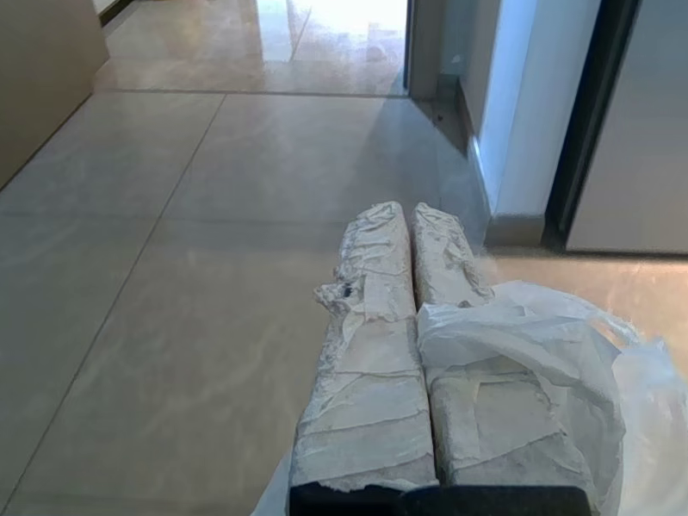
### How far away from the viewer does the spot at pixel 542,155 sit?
Approx. 103.4 cm

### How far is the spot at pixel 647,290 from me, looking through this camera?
Approx. 105.9 cm

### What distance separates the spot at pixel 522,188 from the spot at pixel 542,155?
Approx. 7.8 cm

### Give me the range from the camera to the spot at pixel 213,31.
Approx. 212.9 cm

